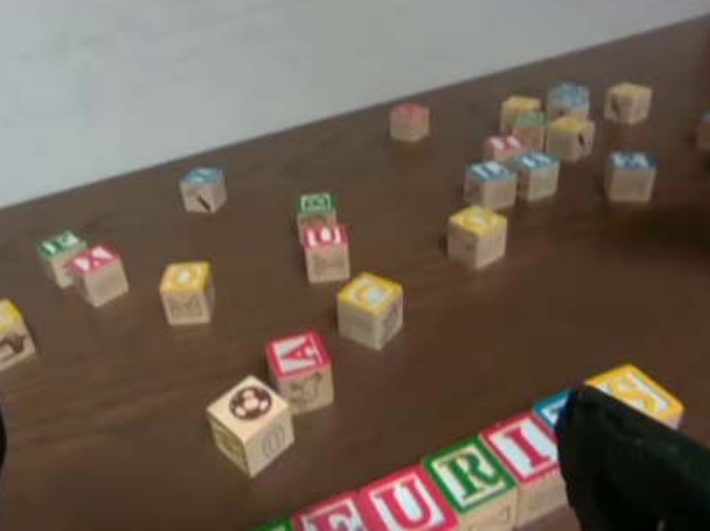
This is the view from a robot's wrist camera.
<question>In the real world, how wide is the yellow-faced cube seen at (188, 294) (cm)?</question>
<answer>Measured across, the yellow-faced cube seen at (188, 294) comes to 3.6 cm.</answer>
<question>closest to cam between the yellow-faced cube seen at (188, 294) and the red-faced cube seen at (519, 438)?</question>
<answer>Weighing the yellow-faced cube seen at (188, 294) against the red-faced cube seen at (519, 438) for camera distance, the nearer is the red-faced cube.</answer>
